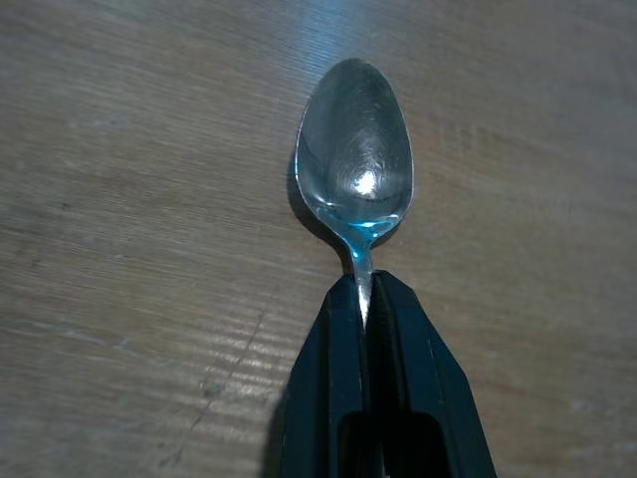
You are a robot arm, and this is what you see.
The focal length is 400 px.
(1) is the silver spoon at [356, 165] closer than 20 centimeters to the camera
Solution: yes
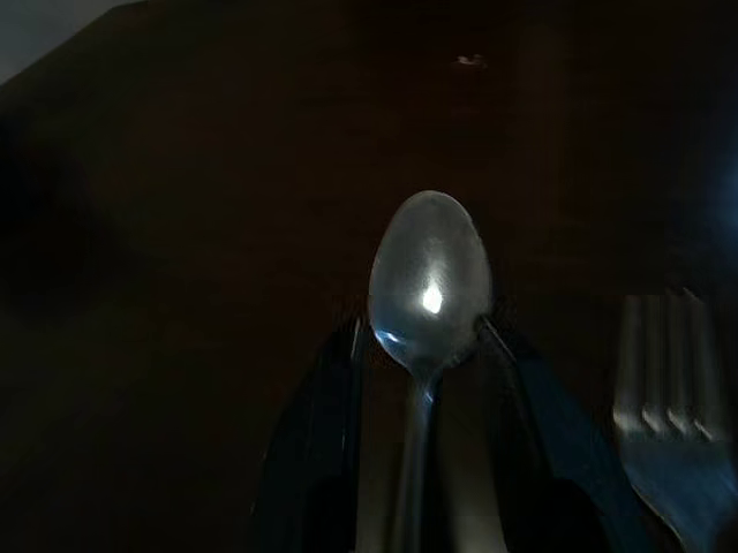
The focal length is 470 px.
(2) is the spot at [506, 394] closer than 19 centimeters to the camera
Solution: yes
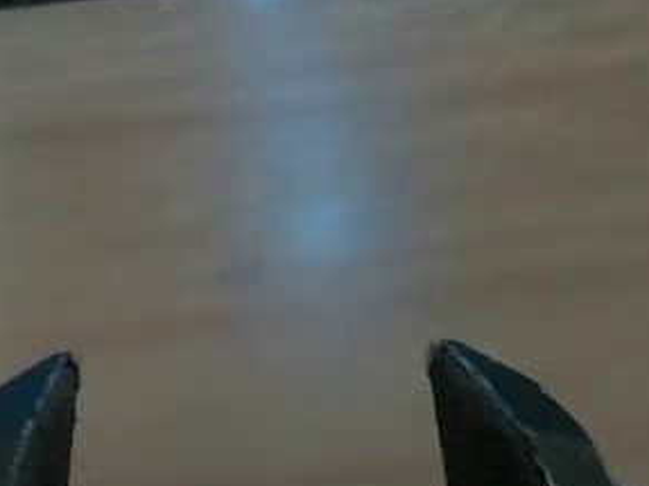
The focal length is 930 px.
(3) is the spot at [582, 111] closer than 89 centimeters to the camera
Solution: yes
